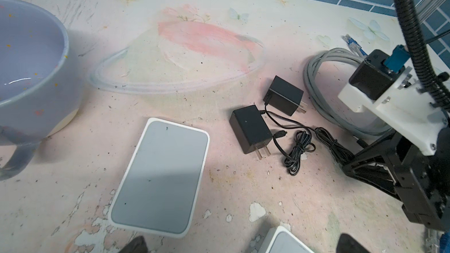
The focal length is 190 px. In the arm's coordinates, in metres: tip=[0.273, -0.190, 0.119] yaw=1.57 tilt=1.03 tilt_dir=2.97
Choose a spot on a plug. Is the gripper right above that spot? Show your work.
Plug: pixel (283, 96)
Spot straight below the gripper: (206, 251)
Error right in the image ≈ 0.092 m
Error up in the image ≈ 0.178 m
Image right, in the arm's axes = (cos(yaw), sin(yaw)) = (cos(1.57), sin(1.57)) = (0.001, 1.000)
Image up, in the arm's axes = (-sin(yaw), cos(yaw)) = (-1.000, 0.001)
Move = error right × image right + error up × image up = 0.092 × (0.001, 1.000) + 0.178 × (-1.000, 0.001) = (-0.178, 0.092) m
New position = tip + move = (0.273, -0.190) + (-0.178, 0.092) = (0.095, -0.098) m
Distance to move = √((-0.178)² + 0.092²) = 0.200 m
Lined up (within 0.02 m)? 0.200 ≥ 0.02, so no
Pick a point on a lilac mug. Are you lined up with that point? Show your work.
Lilac mug: pixel (27, 81)
Spot straight below the gripper: (206, 251)
Error right in the image ≈ -0.207 m
Error up in the image ≈ 0.151 m
Image right, in the arm's axes = (cos(yaw), sin(yaw)) = (cos(1.57), sin(1.57)) = (0.001, 1.000)
Image up, in the arm's axes = (-sin(yaw), cos(yaw)) = (-1.000, 0.001)
Move = error right × image right + error up × image up = -0.207 × (0.001, 1.000) + 0.151 × (-1.000, 0.001) = (-0.151, -0.207) m
New position = tip + move = (0.273, -0.190) + (-0.151, -0.207) = (0.122, -0.397) m
Distance to move = √((-0.151)² + (-0.207)²) = 0.256 m
Lined up (within 0.02 m)? 0.256 ≥ 0.02, so no
